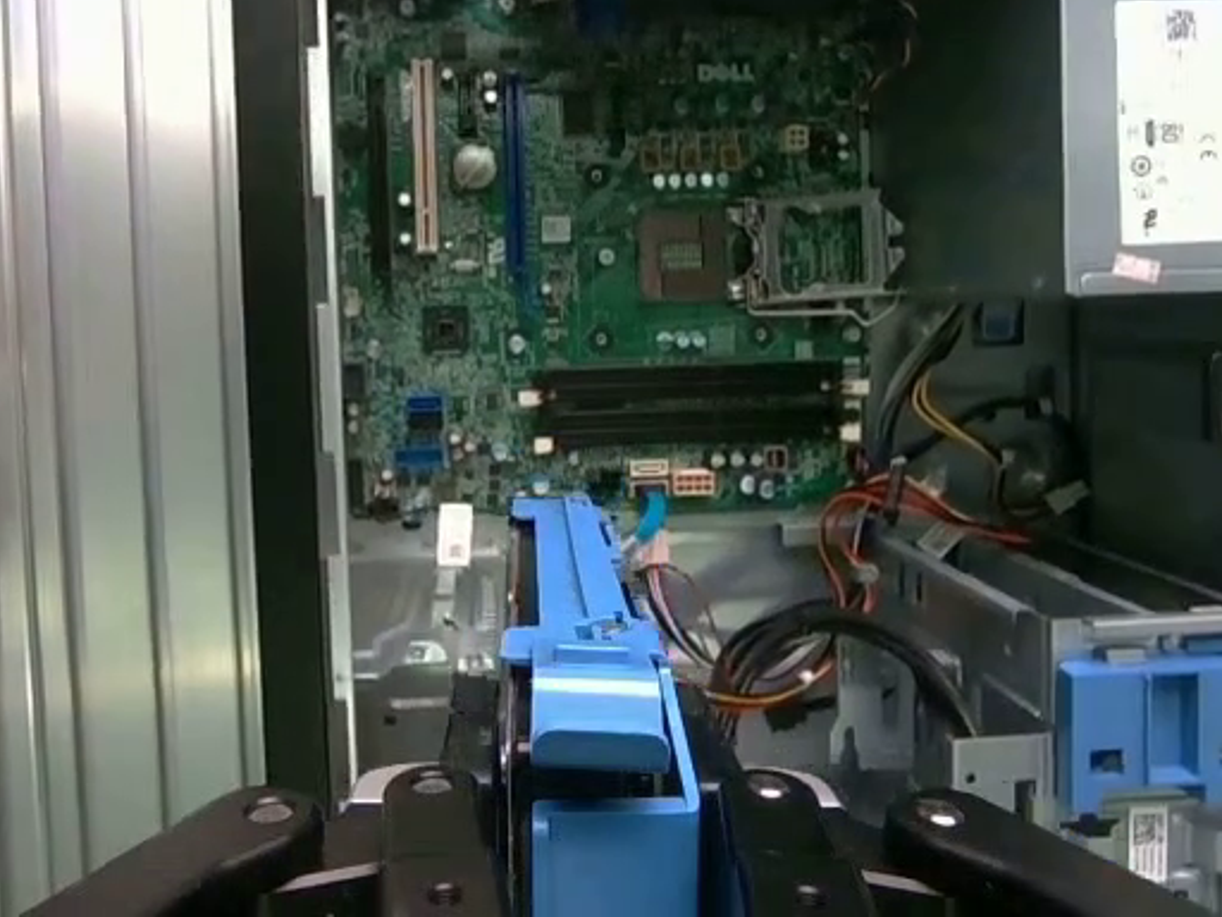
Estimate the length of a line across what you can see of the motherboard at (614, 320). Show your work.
Actual size ≈ 21.6 cm
Edges: (608, 27), (618, 500)
Size in the image = √((618 − 608)² + (500 − 27)²) = 473 px
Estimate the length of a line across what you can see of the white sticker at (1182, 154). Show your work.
Actual size ≈ 7.7 cm
Edges: (1180, 0), (1184, 241)
Size in the image = √((1184 − 1180)² + (241 − 0)²) = 241 px
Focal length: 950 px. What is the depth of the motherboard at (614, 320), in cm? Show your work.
Depth = focal length × actual size / size in the image = 950 × 21.6 / 473 = 43.4 cm
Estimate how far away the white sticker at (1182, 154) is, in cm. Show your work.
Depth = focal length × actual size / size in the image = 950 × 7.7 / 241 = 30.4 cm
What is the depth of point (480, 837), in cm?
10.2
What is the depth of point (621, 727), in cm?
11.7
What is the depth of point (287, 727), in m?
0.280
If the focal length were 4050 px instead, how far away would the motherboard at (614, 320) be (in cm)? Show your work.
Depth = focal length × actual size / size in the image = 4050 × 21.6 / 473 = 184.9 cm
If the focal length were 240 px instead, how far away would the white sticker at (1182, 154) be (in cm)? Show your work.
Depth = focal length × actual size / size in the image = 240 × 7.7 / 241 = 7.7 cm
